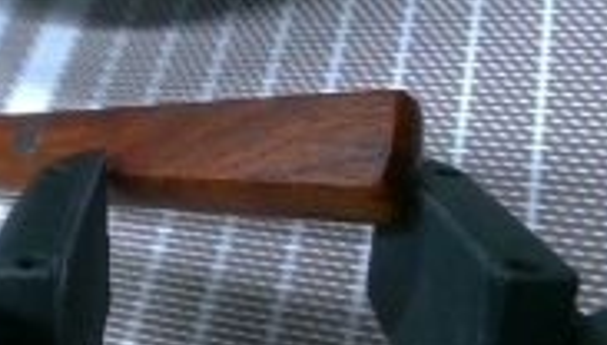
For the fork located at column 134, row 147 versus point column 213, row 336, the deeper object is point column 213, row 336.
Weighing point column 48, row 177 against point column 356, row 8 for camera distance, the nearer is point column 48, row 177.
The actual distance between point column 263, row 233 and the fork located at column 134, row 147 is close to four centimetres.
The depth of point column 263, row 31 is sixteen centimetres.
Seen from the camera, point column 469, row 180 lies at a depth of nine centimetres.
